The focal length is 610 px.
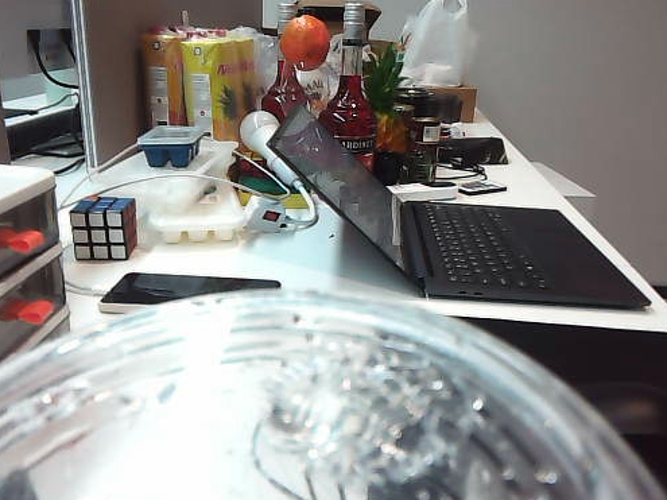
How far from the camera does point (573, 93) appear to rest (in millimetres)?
1837

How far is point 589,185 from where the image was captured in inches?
75.94

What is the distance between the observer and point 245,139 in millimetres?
924

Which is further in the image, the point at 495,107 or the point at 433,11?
the point at 495,107

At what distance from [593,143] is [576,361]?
5.072 feet

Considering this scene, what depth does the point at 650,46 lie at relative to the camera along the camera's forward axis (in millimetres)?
1789

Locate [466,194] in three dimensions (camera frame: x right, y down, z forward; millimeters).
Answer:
(212, -88, 986)

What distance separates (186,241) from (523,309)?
39.1cm

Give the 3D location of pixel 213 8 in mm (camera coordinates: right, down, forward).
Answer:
(-252, -508, 1280)

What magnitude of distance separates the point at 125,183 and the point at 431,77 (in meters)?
1.17

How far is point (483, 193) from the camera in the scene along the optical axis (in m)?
1.00

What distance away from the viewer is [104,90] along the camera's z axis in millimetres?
847

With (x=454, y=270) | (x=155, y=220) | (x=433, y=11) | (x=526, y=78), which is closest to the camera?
(x=454, y=270)

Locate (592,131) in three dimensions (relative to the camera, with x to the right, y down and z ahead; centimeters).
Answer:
(77.3, -35.5, 187.3)

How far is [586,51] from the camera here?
179.6cm

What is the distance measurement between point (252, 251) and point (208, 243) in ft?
0.20

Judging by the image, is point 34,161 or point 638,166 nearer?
point 34,161

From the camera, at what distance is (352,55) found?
0.89 metres

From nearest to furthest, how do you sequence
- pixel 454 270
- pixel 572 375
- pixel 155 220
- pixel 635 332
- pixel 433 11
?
pixel 572 375 < pixel 635 332 < pixel 454 270 < pixel 155 220 < pixel 433 11

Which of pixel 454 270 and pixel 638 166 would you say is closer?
pixel 454 270

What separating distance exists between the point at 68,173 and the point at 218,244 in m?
0.45

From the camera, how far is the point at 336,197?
62.0 cm

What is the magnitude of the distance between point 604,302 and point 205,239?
443 mm
